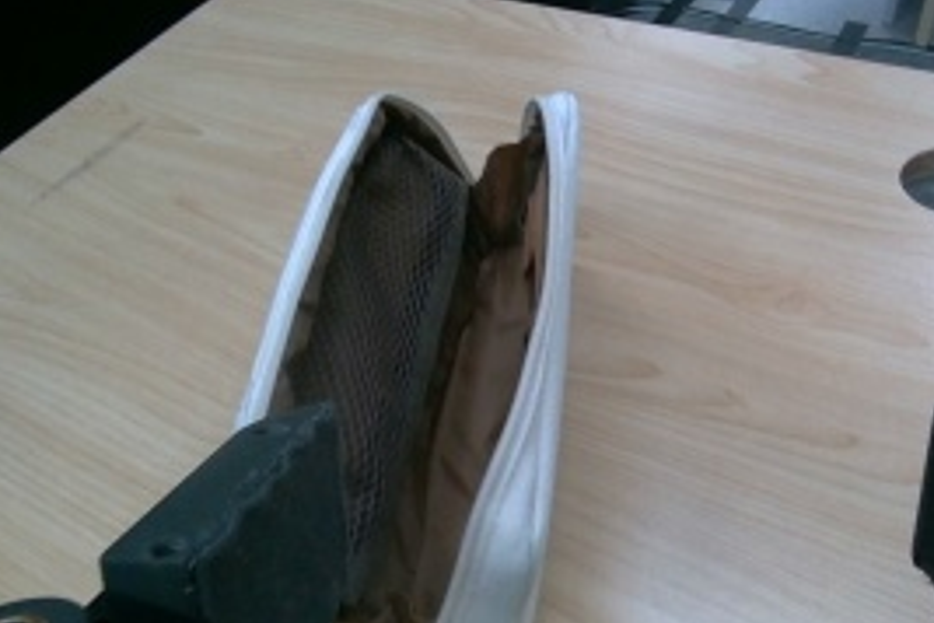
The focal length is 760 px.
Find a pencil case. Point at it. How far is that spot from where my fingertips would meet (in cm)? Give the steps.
Where the fingertips would meet: pixel (628, 442), depth ≈ 11.2 cm
Pencil case: pixel (418, 320), depth ≈ 29.1 cm
Ahead = object depth - fingertip depth = 29.1 - 11.2 = 17.9 cm
Right of the fingertips ≈ -6.6 cm
Down from the fingertips ≈ -3.6 cm
Straight-line distance = √(ahead² + right² + down²) = √(17.9² + (-6.6)² + (-3.6)²) = 19.4 cm
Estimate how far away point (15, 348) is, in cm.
38.5
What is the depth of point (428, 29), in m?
0.512
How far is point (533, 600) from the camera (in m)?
0.205
